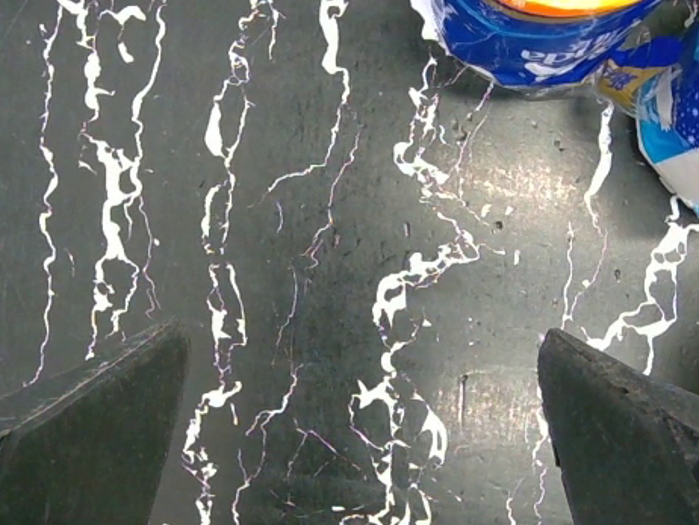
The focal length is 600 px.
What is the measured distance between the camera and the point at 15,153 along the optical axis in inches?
12.76

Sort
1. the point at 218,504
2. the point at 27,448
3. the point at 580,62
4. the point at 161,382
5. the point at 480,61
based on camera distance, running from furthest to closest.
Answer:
1. the point at 218,504
2. the point at 480,61
3. the point at 580,62
4. the point at 161,382
5. the point at 27,448

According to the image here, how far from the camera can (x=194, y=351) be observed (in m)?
0.317

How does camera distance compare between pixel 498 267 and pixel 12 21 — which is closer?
pixel 498 267

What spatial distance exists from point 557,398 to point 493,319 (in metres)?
0.170

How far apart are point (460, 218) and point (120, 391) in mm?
219

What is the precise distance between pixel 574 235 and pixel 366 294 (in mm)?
109

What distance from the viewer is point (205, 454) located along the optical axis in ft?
1.046

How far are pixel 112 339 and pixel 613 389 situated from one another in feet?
0.921

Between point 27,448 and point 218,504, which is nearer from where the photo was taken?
point 27,448

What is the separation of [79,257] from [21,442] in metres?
0.263

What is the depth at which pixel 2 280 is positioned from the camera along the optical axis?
1.074ft

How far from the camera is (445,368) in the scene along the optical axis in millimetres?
304

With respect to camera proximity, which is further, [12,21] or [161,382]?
[12,21]

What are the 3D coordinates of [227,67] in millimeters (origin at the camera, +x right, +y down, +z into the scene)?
(-63, -102, 311)

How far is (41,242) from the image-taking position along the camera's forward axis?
1.064 feet

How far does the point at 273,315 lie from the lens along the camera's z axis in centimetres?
31.2

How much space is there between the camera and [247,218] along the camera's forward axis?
12.29 inches

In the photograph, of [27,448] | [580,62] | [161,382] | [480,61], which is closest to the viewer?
[27,448]

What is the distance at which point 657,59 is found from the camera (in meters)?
0.237

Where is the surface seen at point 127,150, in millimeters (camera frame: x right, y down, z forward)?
(-117, -59, 318)

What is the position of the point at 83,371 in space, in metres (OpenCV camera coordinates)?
(-0.049, 0.020, 0.110)

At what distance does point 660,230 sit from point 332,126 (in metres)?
0.174
